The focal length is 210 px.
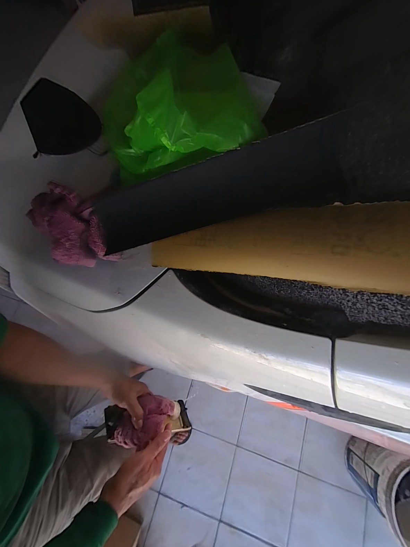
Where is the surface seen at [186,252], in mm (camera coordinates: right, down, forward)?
(-21, -24, 239)

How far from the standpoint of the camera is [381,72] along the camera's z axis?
0.205m

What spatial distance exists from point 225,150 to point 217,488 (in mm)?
1398

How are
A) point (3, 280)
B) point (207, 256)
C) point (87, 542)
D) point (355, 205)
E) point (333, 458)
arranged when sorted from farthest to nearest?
point (333, 458) → point (3, 280) → point (87, 542) → point (207, 256) → point (355, 205)

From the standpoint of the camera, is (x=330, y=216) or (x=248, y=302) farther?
(x=248, y=302)

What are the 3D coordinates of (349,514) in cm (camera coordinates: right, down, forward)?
(64.9, 107.9, 94.1)

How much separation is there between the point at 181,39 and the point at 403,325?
445 mm

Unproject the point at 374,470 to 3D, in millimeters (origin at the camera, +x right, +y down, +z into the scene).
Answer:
(649, 751, 803)

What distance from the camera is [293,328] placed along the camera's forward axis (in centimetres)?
19.4

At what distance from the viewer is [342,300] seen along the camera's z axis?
18.6cm

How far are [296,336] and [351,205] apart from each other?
0.124 m

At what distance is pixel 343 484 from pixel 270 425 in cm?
36.4

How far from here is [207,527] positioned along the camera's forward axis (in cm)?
96.2

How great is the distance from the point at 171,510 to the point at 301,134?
1.497 metres

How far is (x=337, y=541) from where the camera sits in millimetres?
932

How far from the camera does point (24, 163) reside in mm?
447

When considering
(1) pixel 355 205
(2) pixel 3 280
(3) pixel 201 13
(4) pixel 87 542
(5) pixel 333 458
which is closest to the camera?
(1) pixel 355 205

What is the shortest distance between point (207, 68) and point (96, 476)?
87.1 centimetres

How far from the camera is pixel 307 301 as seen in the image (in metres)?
0.204

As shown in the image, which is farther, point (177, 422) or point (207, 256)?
point (177, 422)

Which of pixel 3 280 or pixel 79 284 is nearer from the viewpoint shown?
pixel 79 284

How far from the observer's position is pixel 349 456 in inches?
38.48

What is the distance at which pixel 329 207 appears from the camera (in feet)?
0.621
